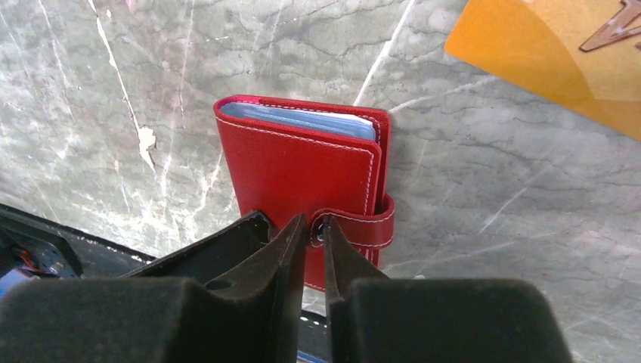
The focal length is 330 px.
**On which side, left or right, of the fingers is the orange credit card at pixel (559, 45)?**
right

**What is the distance between the camera and the orange credit card at pixel (559, 45)? Round it.**
10cm

**Where along the depth axis is the red card holder at pixel (310, 172), counting from the camera? Round it.**
14cm

